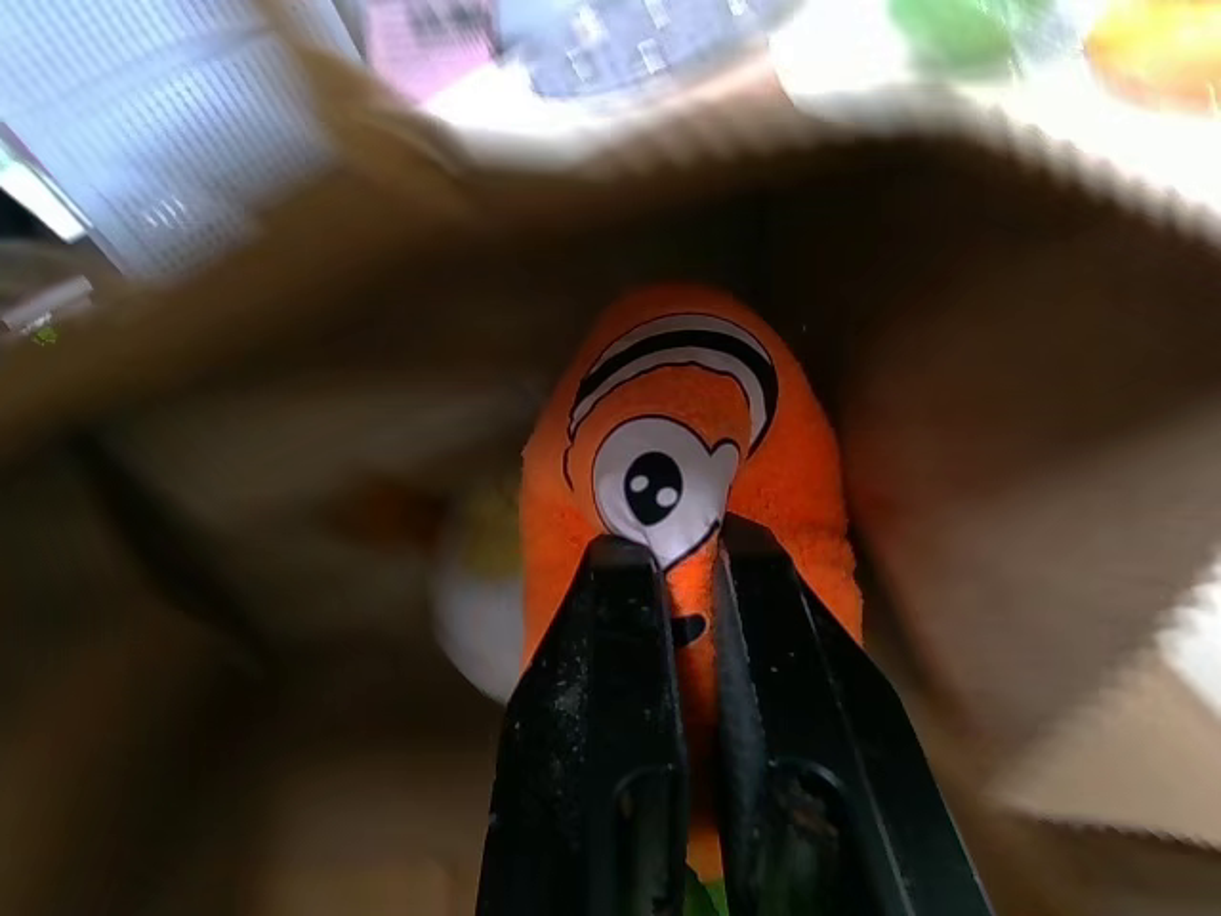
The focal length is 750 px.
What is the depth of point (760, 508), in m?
0.099
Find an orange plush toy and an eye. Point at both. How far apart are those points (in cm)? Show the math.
Orange plush toy: at (683, 418), depth: about 10.1 cm
Eye: at (659, 481), depth: about 9.8 cm
Gap in the image plane: about 0.9 cm
Depth gap = 10.1 - 9.8 = 0.3 cm
Straight-line distance = sqrt(gap in the image plane^2 + depth gap^2) = sqrt(0.9^2 + 0.3^2) = 0.9 cm
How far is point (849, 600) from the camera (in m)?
0.100
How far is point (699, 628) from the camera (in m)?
0.083
